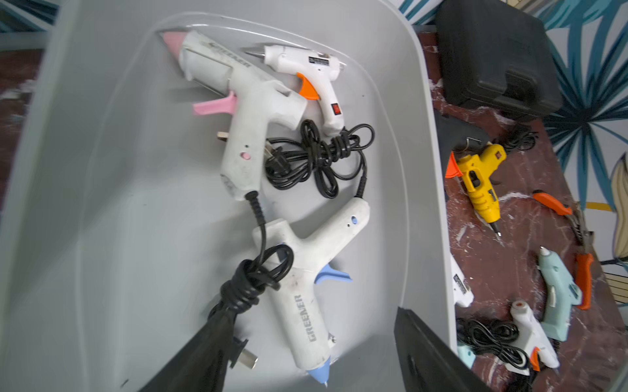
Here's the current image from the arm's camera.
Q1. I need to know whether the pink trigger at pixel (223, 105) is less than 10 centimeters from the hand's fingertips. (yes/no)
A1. no

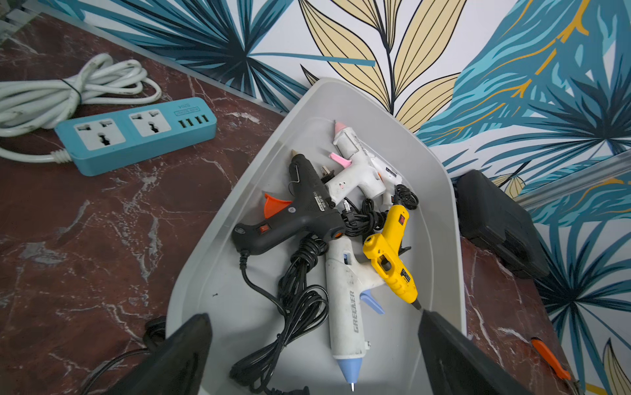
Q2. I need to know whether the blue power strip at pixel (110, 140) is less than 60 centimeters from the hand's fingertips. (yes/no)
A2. yes

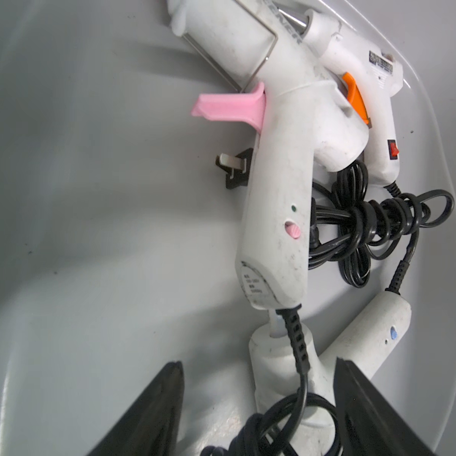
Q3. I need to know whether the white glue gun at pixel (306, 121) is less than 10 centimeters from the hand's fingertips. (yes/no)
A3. no

